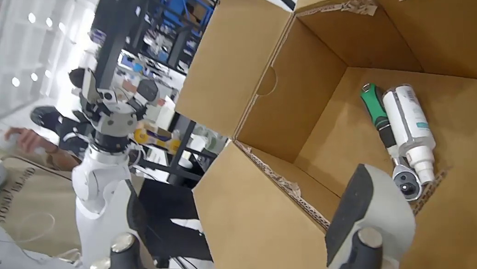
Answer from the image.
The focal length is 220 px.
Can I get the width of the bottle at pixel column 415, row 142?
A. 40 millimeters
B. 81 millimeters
A.
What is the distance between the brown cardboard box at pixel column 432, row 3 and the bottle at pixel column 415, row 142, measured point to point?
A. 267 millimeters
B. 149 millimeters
B.
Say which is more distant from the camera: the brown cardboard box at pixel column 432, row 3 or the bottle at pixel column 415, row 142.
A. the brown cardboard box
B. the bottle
B.
